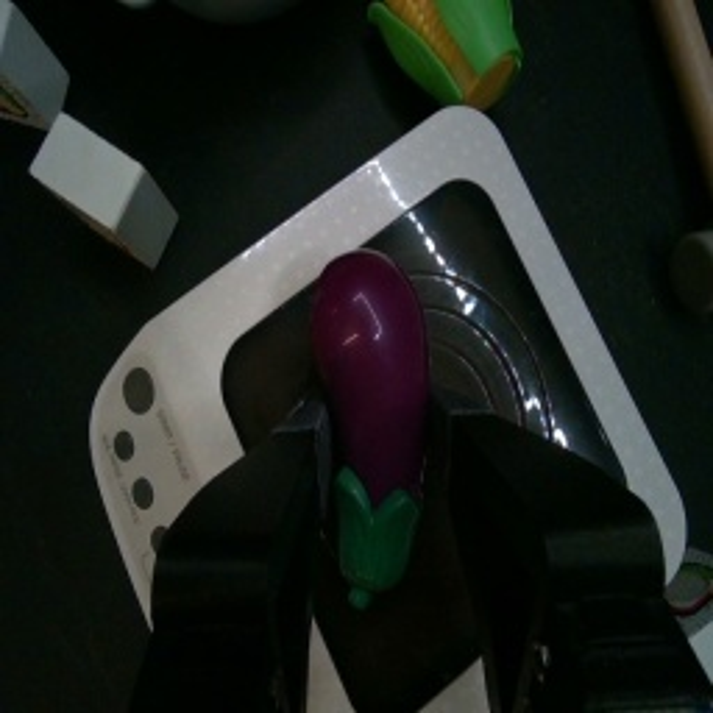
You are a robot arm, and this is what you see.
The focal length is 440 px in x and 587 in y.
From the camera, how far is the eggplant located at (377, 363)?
Estimated at 116 mm.
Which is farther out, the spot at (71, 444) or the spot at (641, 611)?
The spot at (71, 444) is more distant.
